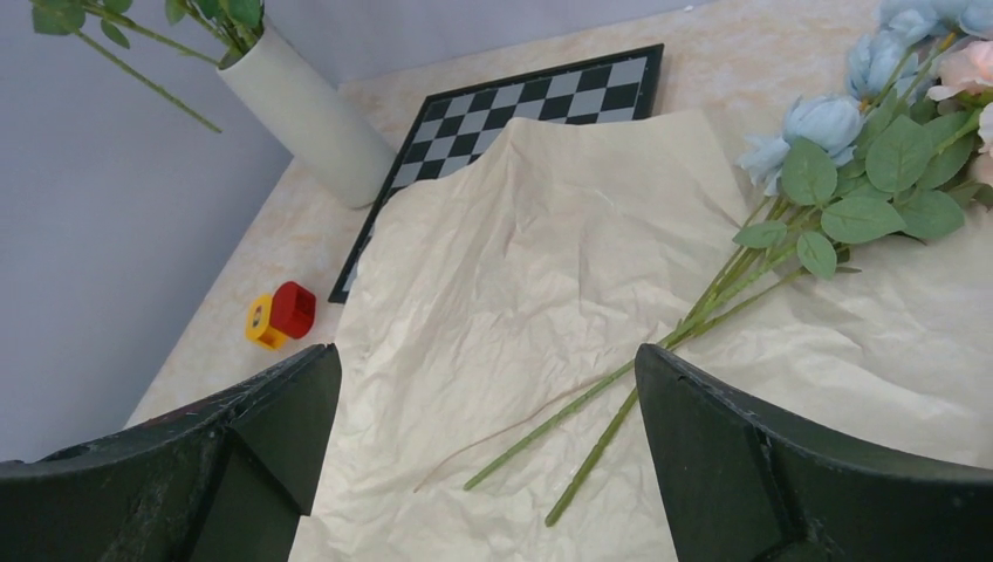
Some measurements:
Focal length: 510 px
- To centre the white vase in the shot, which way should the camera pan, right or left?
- left
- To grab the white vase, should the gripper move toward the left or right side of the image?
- left
